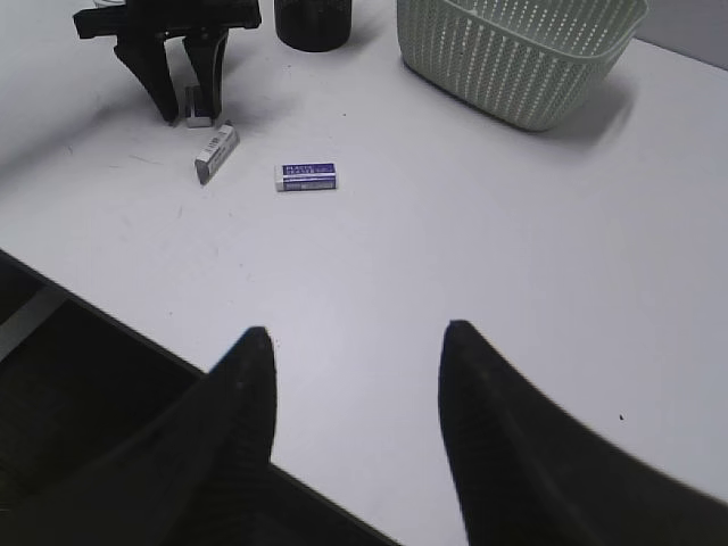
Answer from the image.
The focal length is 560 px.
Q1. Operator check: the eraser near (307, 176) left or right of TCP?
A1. left

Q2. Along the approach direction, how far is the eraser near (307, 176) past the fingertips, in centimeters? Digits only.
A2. 32.4

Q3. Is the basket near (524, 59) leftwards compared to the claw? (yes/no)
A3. No.

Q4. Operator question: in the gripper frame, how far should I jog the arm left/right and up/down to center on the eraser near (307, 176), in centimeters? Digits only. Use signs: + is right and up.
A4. (-3.6, -5.4)

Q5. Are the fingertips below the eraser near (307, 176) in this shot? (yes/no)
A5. Yes.

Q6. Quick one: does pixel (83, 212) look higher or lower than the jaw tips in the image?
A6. Higher.

